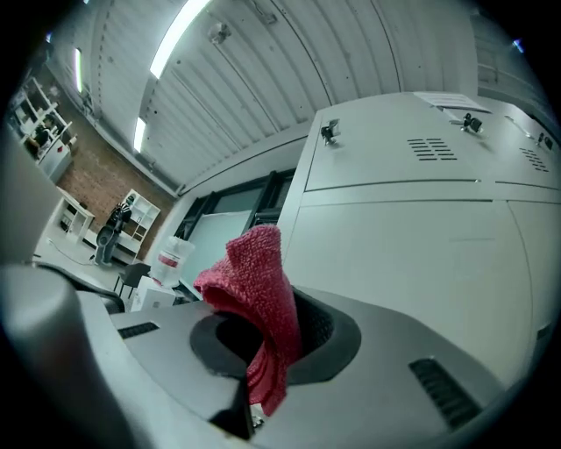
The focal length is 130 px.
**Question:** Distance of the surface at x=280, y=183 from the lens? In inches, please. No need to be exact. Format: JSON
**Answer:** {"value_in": 70}

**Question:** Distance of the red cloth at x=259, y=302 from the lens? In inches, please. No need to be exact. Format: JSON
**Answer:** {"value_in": 2}

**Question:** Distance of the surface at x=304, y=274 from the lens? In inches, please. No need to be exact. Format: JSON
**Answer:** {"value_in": 5}

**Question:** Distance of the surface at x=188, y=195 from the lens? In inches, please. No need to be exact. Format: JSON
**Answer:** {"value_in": 125}

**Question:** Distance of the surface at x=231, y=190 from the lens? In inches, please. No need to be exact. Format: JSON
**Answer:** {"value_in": 94}

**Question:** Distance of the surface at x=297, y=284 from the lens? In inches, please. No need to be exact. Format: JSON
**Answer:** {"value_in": 5}

